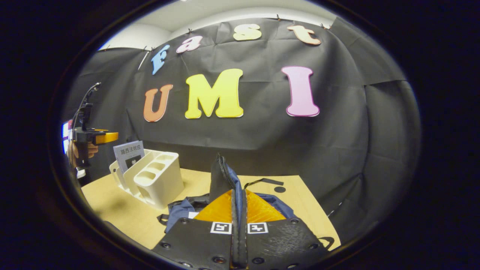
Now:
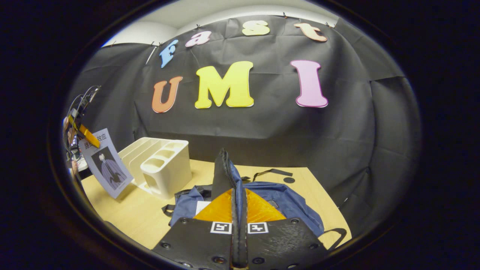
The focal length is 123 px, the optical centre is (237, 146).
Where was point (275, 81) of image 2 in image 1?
[265, 90]
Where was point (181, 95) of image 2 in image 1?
[171, 104]
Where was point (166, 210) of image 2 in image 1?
[161, 219]
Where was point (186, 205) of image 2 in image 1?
[179, 215]
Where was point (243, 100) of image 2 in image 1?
[233, 110]
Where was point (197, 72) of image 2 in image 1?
[187, 81]
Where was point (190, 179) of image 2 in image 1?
[182, 190]
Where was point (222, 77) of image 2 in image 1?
[211, 86]
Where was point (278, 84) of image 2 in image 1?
[269, 92]
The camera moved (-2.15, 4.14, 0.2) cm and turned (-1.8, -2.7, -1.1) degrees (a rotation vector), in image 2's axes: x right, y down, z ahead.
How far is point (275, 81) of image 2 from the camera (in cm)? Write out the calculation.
Same point in image 1: (265, 90)
Lens distortion: too large to triangulate
Estimated depth ~ 51.1 cm
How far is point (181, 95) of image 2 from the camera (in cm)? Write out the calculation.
Same point in image 1: (171, 104)
Lens distortion: too large to triangulate
Estimated depth ~ 69.6 cm
